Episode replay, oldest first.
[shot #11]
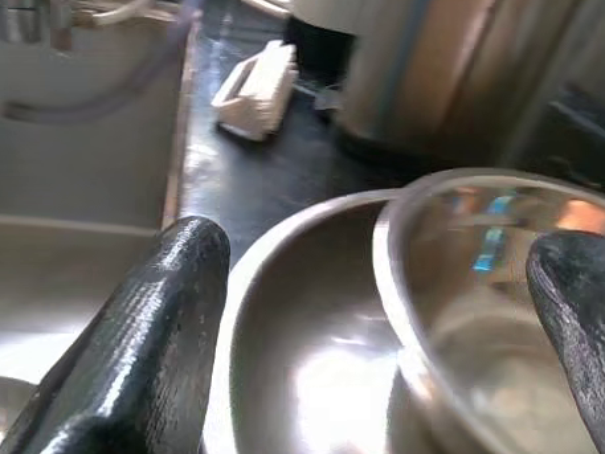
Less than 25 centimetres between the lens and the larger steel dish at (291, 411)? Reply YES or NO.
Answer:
YES
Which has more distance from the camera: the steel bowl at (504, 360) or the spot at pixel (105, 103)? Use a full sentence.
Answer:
Of the spot at pixel (105, 103) and the steel bowl at (504, 360), the one sitting further away is the spot at pixel (105, 103).
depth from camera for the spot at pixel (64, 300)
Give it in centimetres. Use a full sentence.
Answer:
Looking through the camera, the spot at pixel (64, 300) is about 47.0 centimetres away.
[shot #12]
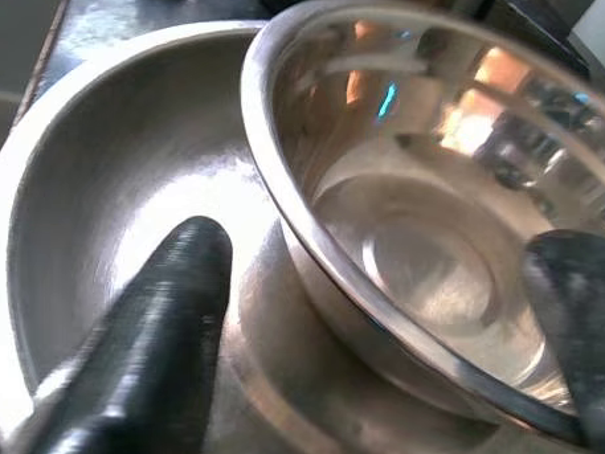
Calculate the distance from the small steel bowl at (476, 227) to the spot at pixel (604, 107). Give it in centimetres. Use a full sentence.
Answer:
The segment joining the small steel bowl at (476, 227) and the spot at pixel (604, 107) has a length of 5.4 centimetres.
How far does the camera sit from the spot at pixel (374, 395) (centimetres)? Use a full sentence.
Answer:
The spot at pixel (374, 395) is at a depth of 13.0 centimetres.
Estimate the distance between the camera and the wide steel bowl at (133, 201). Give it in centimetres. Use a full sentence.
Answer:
Seen from the camera, the wide steel bowl at (133, 201) lies at a depth of 13.6 centimetres.
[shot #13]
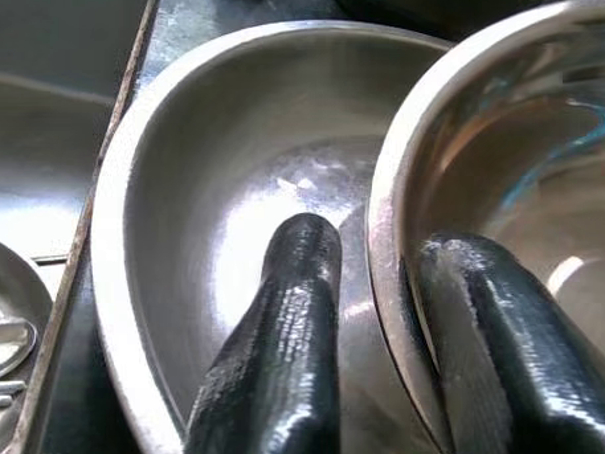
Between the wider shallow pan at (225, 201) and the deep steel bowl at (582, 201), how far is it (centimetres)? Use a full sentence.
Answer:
The vector from the deep steel bowl at (582, 201) to the wider shallow pan at (225, 201) has a length of 10.1 centimetres.
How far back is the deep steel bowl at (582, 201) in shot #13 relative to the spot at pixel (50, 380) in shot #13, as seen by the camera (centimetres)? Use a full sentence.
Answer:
Compared with the spot at pixel (50, 380) in shot #13, the deep steel bowl at (582, 201) in shot #13 is farther from the lens by 4.3 centimetres.
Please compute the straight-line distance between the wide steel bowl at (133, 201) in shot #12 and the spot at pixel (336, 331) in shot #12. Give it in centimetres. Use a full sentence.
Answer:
A straight line from the wide steel bowl at (133, 201) in shot #12 to the spot at pixel (336, 331) in shot #12 would be 6.1 centimetres long.
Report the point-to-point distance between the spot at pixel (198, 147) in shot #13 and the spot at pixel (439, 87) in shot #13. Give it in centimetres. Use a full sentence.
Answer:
The spot at pixel (198, 147) in shot #13 and the spot at pixel (439, 87) in shot #13 sit about 6.2 centimetres from each other.
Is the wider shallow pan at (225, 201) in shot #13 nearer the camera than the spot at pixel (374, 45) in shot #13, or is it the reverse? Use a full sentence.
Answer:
Measured from the camera, the closer of the wider shallow pan at (225, 201) in shot #13 and the spot at pixel (374, 45) in shot #13 is the wider shallow pan at (225, 201) in shot #13.
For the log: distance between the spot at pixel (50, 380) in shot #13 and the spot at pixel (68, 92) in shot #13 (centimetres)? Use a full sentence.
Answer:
In the real scene, the spot at pixel (50, 380) in shot #13 and the spot at pixel (68, 92) in shot #13 are separated by 45.6 centimetres, point to point.
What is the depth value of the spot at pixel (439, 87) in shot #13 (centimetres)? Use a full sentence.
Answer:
Looking through the camera, the spot at pixel (439, 87) in shot #13 is about 11.4 centimetres away.
